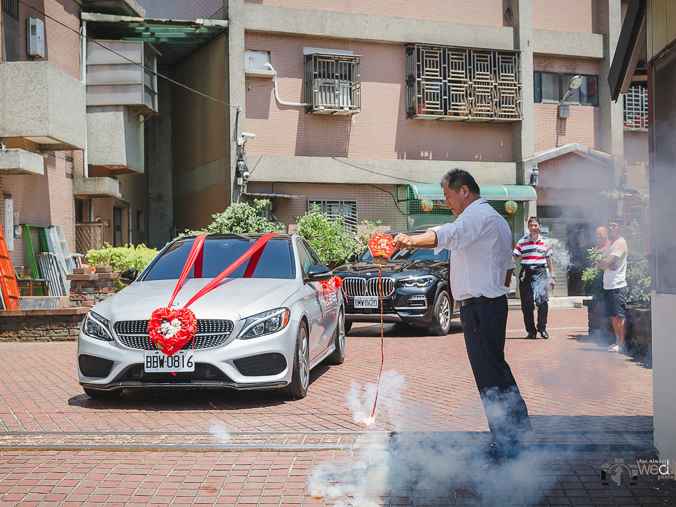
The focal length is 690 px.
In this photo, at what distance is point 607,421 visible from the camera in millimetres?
5824

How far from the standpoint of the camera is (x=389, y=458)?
4.84 m

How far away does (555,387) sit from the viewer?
7.48m

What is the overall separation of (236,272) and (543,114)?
737 inches

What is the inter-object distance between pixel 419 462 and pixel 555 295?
20.0 m

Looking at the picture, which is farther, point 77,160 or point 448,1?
point 448,1

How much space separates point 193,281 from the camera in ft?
24.2

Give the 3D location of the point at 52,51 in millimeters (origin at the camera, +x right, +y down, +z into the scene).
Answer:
(-7243, -5131, 17555)

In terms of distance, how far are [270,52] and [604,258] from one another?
45.0ft

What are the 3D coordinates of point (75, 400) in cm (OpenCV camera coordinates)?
(-265, 148, 699)

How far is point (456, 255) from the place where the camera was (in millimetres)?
4956

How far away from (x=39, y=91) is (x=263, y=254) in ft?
32.1

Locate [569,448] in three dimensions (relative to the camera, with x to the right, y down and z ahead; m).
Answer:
(1.66, 1.40, 4.99)

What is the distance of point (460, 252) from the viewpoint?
4905mm

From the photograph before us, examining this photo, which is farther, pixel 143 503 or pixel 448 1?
pixel 448 1

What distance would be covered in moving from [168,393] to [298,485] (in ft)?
11.0

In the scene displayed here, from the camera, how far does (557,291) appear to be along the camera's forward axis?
77.9 feet

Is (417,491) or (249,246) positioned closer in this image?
(417,491)

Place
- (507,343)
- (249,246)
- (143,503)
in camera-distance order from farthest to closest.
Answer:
(507,343)
(249,246)
(143,503)

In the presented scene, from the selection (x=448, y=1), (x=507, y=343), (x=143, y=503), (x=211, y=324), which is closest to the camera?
(x=143, y=503)

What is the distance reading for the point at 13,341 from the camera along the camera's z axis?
1194 cm

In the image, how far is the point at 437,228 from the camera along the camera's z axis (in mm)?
4615

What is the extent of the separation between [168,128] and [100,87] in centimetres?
580
